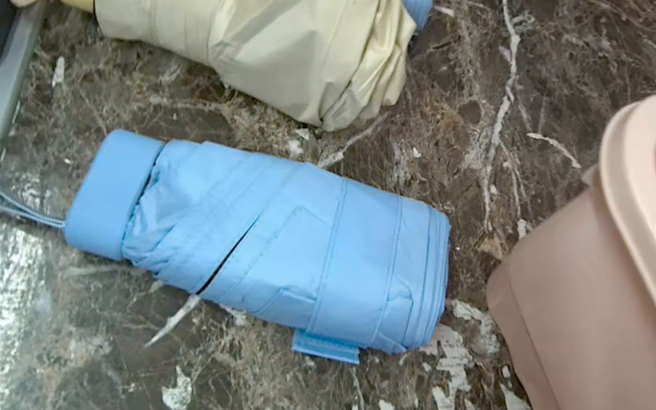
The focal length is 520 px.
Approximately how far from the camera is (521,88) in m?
0.34

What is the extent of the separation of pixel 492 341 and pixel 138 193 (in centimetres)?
19.0

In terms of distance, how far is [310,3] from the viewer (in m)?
0.22

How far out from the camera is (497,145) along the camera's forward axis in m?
0.32

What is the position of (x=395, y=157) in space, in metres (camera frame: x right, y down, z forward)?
(0.042, -0.027, 0.302)

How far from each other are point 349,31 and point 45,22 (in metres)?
0.17

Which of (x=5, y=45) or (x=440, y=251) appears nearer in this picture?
(x=440, y=251)

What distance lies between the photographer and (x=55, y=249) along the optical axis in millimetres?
250

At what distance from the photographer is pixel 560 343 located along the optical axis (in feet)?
0.69

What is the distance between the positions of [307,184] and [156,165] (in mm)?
67

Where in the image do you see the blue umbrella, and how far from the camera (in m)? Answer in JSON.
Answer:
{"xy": [271, 248], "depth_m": 0.228}

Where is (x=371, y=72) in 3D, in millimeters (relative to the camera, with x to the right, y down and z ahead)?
(22, -58, 239)

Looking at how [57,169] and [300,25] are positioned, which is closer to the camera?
[300,25]

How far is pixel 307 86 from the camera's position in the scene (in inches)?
9.98

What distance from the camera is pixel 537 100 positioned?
1.118ft

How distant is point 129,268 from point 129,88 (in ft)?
0.29

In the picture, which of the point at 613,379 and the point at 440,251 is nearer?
the point at 613,379

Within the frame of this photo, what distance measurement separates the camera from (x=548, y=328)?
0.22 metres
